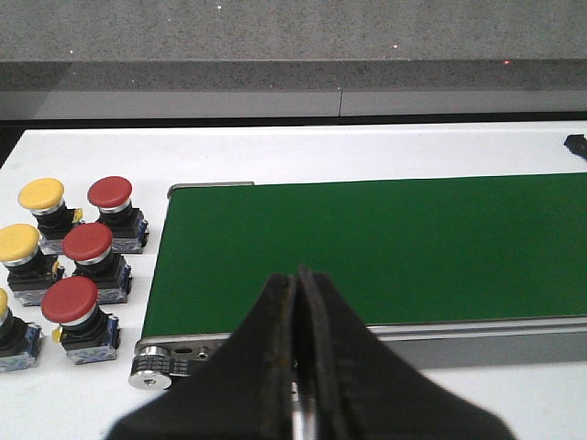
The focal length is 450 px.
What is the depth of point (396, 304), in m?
0.33
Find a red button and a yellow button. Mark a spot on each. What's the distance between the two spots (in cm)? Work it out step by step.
Red button: at (111, 192), depth ≈ 40.5 cm
Yellow button: at (43, 192), depth ≈ 40.4 cm
Gap across the image ≈ 6.0 cm
Depth gap = 40.5 - 40.4 = 0.1 cm
Total distance = √(gap across the image² + depth gap²) = √(6.0² + 0.1²) = 6.0 cm
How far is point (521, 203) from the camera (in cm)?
40.2
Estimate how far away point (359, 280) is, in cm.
34.6
